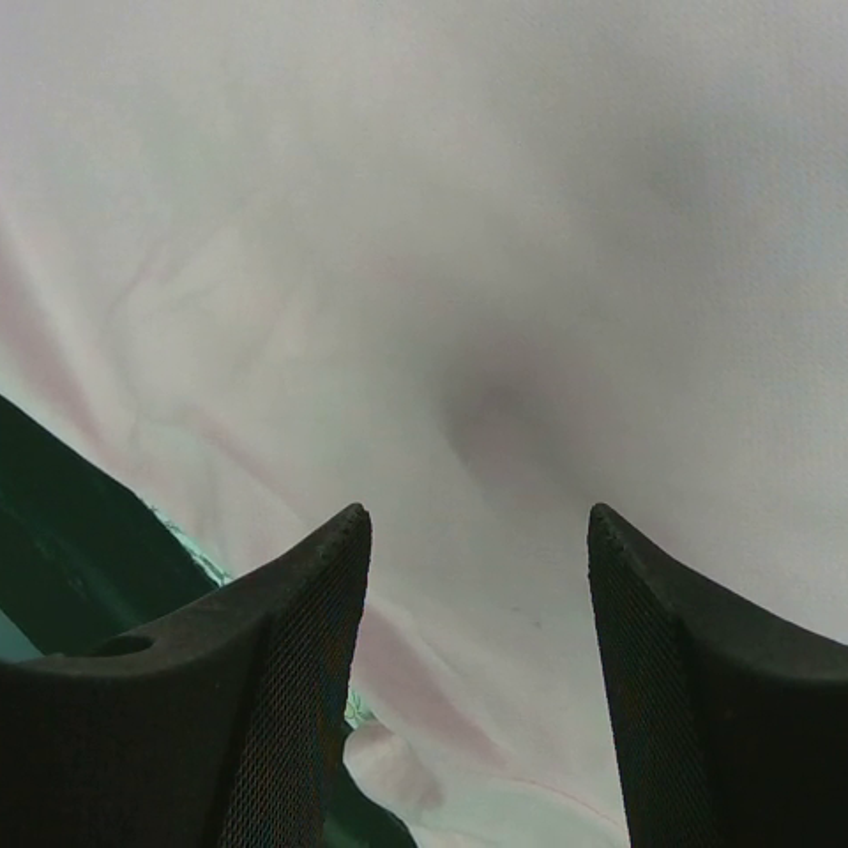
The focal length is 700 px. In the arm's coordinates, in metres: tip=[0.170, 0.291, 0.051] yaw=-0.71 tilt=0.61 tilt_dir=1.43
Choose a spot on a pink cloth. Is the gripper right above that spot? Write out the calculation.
Pink cloth: at (472, 269)
Where the gripper would land: (527, 458)
Gap right in the image ≈ -0.015 m
Gap up in the image ≈ 0.048 m
Image right, in the arm's axes = (cos(yaw), sin(yaw)) = (cos(-0.71), sin(-0.71)) = (0.758, -0.652)
Image up, in the arm's axes = (-sin(yaw), cos(yaw)) = (0.652, 0.758)
Move = gap right * image right + gap up * image up = -0.015 * (0.758, -0.652) + 0.048 * (0.652, 0.758) = (0.020, 0.046) m
New position = tip + move = (0.170, 0.291) + (0.020, 0.046) = (0.190, 0.337) m
Length of the move = sqrt(0.020^2 + 0.046^2) = 0.050 m
Lined up (within 0.02 m)? 0.050 >= 0.02, so no
